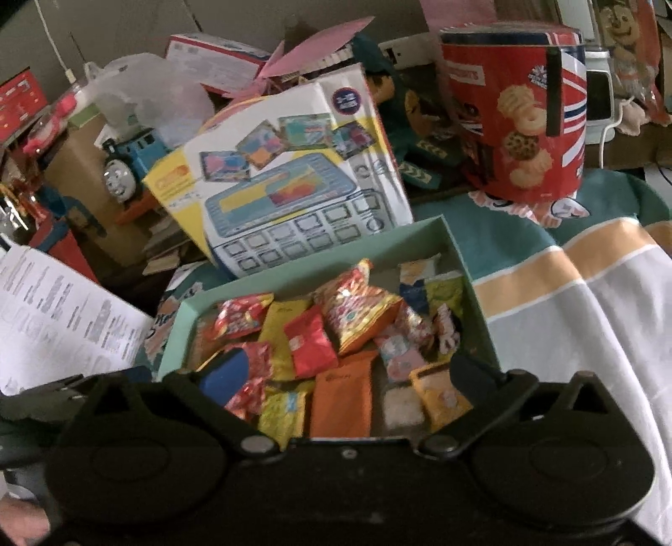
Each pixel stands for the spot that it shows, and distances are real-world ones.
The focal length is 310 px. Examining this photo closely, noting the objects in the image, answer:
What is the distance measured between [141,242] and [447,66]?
754 mm

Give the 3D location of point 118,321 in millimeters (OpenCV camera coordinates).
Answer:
(-455, 86, 493)

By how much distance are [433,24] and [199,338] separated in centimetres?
61.6

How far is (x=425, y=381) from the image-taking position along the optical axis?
241 mm

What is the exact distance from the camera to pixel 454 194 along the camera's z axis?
43.1 cm

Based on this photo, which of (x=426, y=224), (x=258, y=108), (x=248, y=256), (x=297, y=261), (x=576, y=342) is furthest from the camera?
(x=248, y=256)

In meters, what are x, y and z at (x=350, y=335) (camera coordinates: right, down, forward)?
(0.003, 0.057, 0.306)

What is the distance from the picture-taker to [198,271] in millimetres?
573

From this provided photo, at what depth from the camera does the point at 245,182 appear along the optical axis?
356 mm

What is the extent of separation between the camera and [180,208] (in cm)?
37.8

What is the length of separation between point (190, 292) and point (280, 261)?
0.663 ft

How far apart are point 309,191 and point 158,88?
0.462 meters

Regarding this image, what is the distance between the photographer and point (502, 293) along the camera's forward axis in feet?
1.001

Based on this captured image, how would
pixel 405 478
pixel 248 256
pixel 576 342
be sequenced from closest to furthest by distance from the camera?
1. pixel 405 478
2. pixel 576 342
3. pixel 248 256

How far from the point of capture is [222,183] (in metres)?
0.356

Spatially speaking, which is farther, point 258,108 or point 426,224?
point 426,224

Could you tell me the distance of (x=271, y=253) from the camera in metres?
0.453

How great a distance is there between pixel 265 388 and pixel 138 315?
1.360ft

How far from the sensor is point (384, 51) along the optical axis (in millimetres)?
637

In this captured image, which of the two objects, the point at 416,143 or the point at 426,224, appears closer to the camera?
the point at 426,224

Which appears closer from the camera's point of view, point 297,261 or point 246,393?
point 246,393

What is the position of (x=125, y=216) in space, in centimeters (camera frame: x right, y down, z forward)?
(-48.9, -13.7, 55.1)

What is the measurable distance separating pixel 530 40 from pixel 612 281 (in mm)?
264
